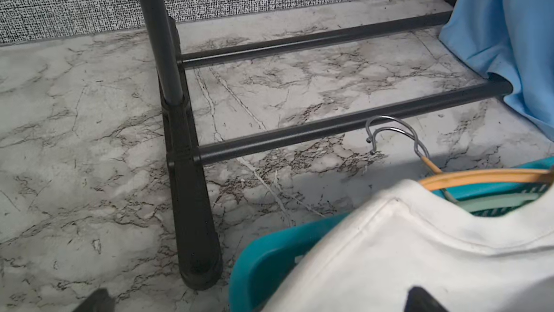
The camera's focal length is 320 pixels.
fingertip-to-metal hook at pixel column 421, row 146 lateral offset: right by 0.208 m
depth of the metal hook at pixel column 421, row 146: 0.389 m
